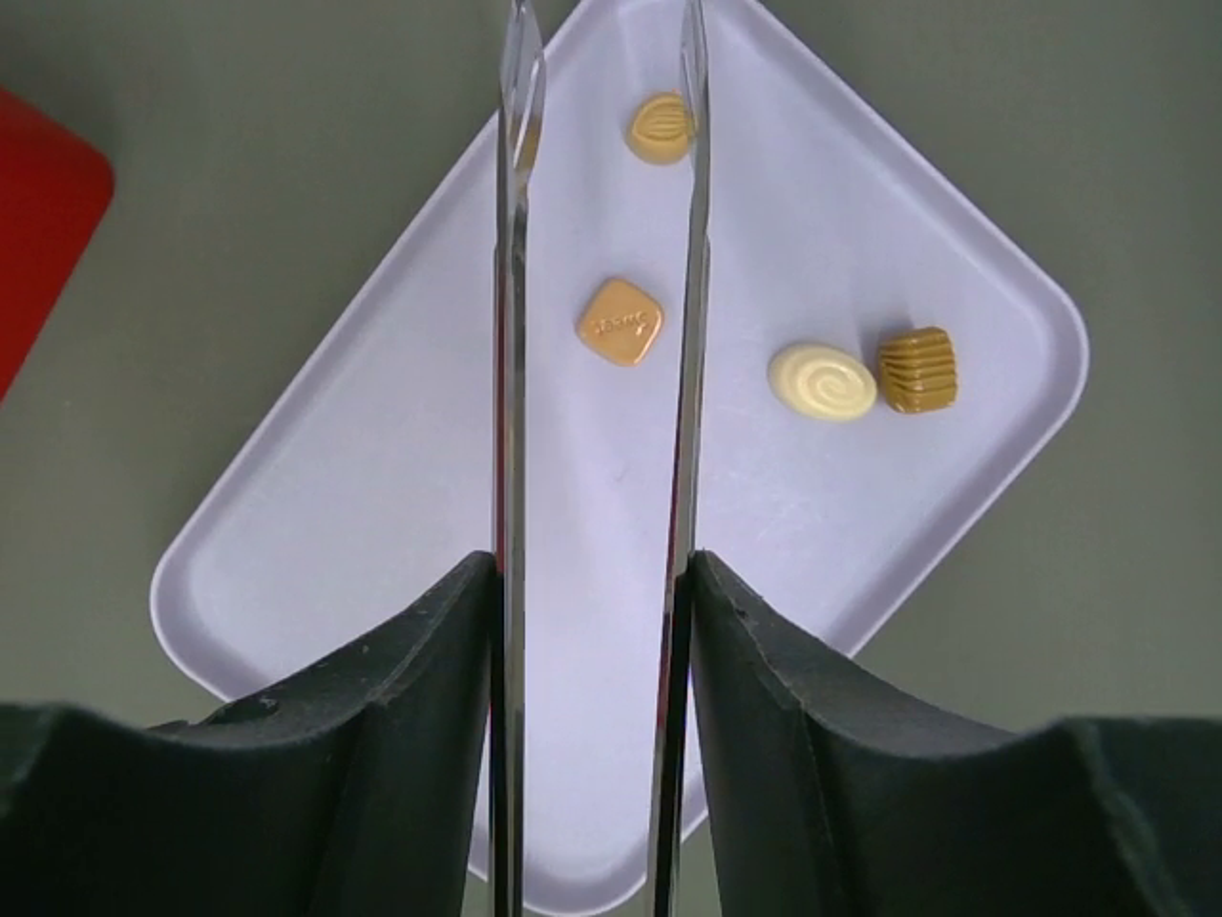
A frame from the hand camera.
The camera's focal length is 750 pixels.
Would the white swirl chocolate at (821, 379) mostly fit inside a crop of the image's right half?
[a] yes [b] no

[a] yes

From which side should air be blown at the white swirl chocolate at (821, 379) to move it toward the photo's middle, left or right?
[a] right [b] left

[a] right

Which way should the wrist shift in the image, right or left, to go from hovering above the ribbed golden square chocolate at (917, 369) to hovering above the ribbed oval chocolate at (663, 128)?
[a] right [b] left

[b] left

